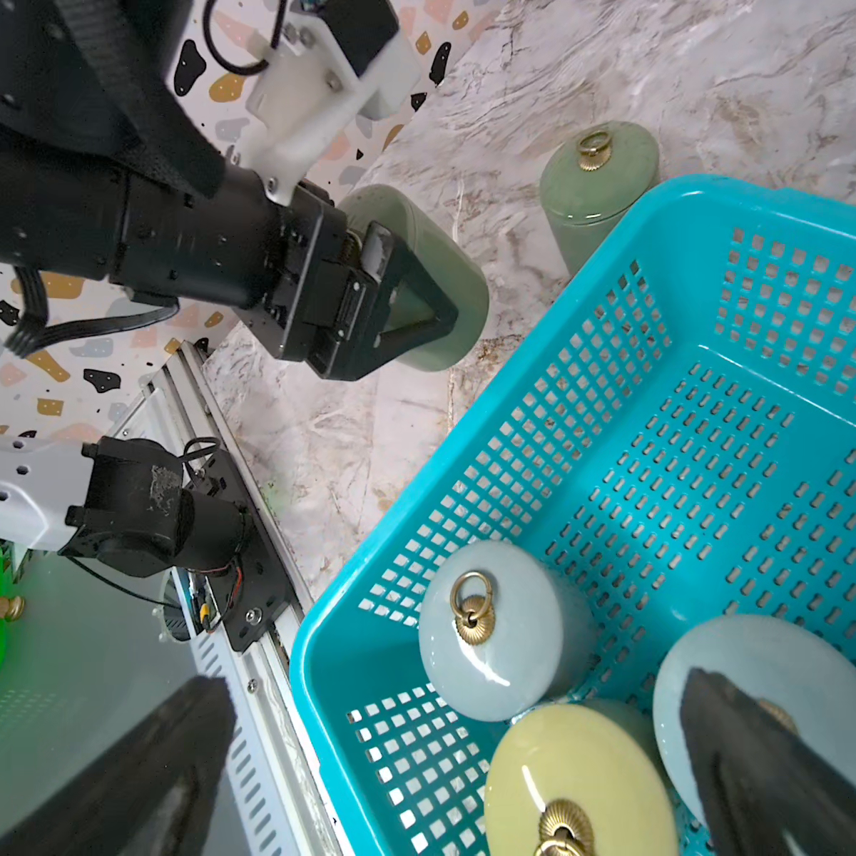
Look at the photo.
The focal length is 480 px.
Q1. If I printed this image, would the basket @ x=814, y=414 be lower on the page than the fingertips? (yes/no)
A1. no

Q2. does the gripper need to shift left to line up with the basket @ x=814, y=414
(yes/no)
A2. no

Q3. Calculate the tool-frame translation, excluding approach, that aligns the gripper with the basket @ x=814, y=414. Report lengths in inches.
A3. right: 8.3 inches, down: 1.4 inches

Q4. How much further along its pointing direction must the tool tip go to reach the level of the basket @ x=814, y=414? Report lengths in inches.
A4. 7.9 inches

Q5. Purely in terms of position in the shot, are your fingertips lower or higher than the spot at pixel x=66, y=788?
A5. higher

